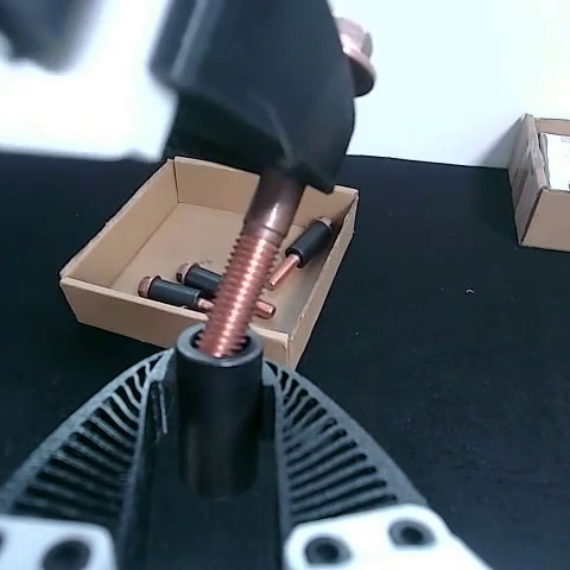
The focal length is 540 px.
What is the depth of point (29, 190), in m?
0.512
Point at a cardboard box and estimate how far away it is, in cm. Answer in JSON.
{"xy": [182, 219], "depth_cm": 45.4}
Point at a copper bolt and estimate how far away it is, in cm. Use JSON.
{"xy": [277, 196], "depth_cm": 11.8}
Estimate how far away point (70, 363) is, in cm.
35.4
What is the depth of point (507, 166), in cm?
47.4
